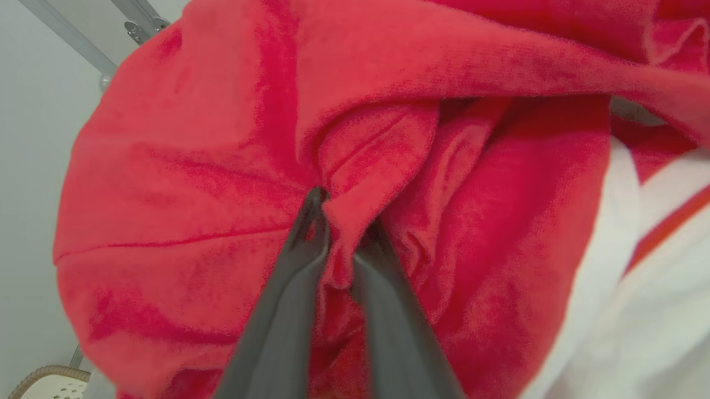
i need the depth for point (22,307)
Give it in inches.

16.5

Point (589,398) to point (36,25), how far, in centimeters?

61.6

